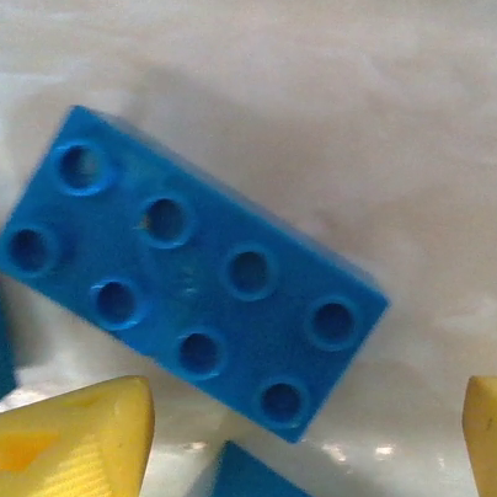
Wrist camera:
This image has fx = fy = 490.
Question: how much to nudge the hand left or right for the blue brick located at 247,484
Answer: Left: 1.3 cm

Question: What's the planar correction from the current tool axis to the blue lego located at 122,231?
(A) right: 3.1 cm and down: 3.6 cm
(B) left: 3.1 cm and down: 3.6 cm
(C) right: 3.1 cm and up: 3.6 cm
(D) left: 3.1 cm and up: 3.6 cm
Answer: (D)

